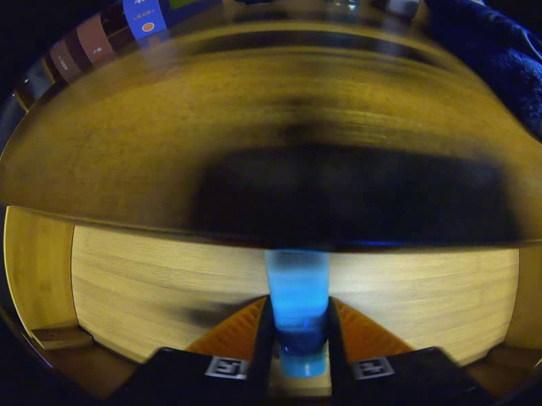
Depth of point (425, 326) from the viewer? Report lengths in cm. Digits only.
12.1
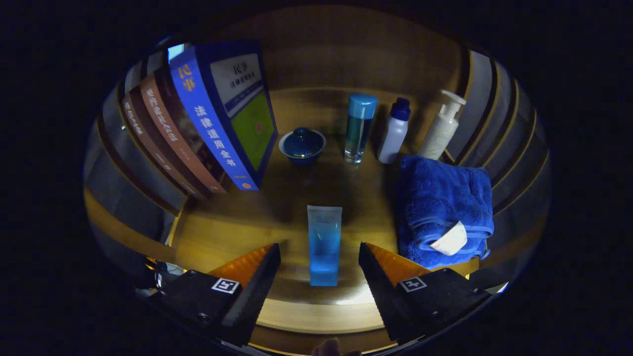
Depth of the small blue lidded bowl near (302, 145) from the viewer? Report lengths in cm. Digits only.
24.1
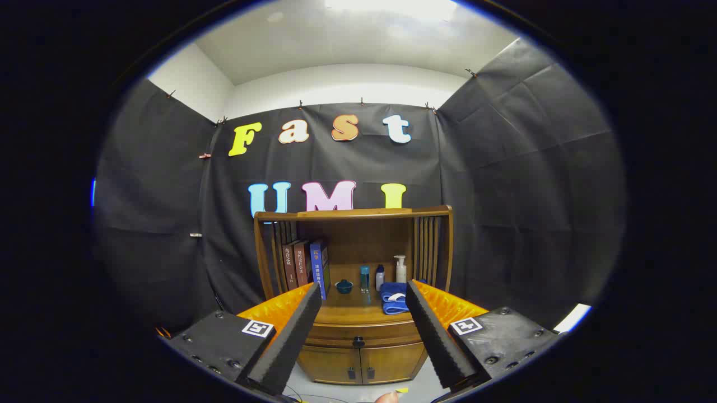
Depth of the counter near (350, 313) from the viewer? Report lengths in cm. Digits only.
53.0
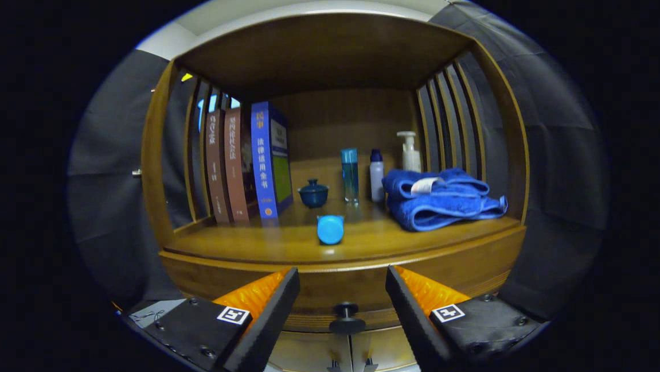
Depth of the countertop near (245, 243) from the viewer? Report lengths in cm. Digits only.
22.9
